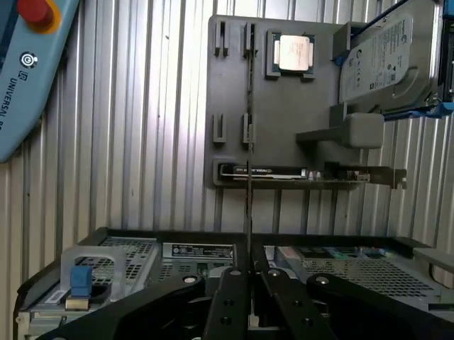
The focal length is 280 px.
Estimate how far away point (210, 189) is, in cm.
36.6
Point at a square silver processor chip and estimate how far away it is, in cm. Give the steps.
Pixel: (294, 49)
Edge pixels: (274, 53), (313, 53)
Size in the image = 313 − 274 = 39 px
Actual size ≈ 4.9 cm
Distance from the camera = focal length × actual size ÷ size in the image = 280 × 4.9 ÷ 39 = 35.2 cm
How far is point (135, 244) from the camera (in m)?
0.335
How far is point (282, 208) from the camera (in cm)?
37.9
